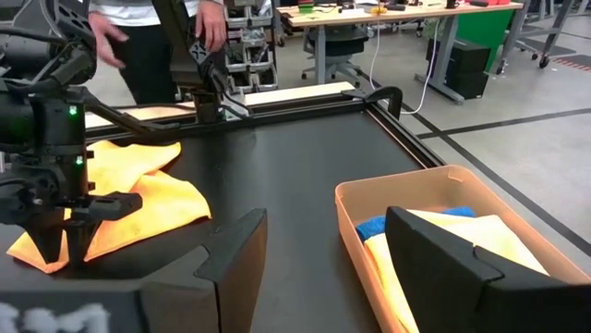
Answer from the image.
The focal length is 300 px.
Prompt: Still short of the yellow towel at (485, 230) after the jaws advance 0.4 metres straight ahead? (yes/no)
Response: no

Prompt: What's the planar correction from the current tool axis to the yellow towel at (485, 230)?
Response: right by 0.194 metres and down by 0.120 metres

